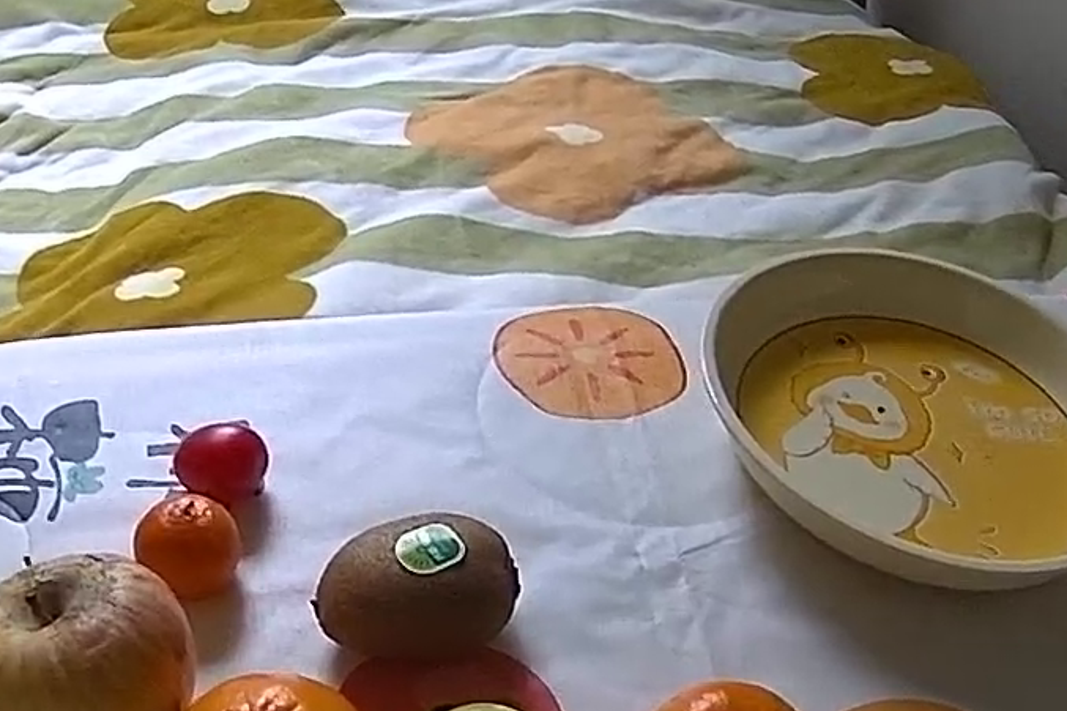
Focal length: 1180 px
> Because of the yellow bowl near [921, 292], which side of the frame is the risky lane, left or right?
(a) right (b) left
a
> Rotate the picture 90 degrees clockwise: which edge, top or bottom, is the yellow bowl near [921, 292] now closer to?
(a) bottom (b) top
a
